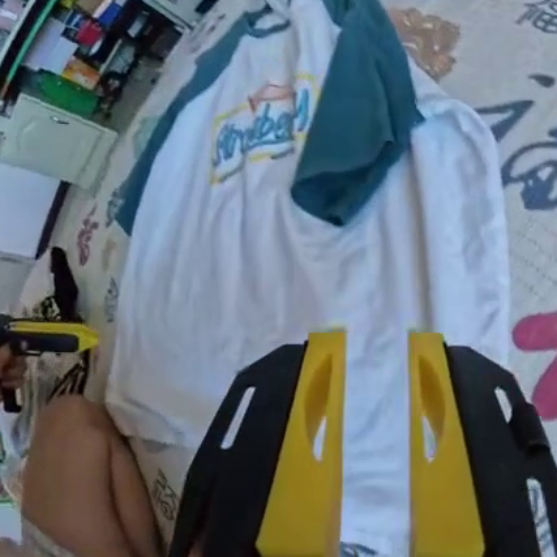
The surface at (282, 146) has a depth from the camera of 40.9 centimetres.
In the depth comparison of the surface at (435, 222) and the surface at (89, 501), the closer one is the surface at (435, 222).
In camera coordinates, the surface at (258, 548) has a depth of 5.6 centimetres.
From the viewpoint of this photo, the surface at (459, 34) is 30.0 centimetres away.
